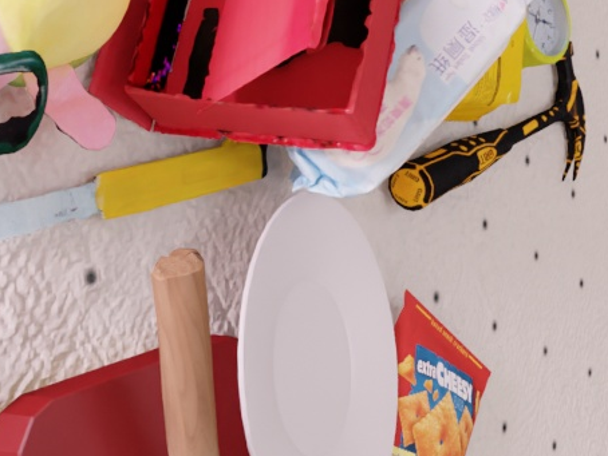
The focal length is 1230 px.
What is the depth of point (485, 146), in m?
0.98
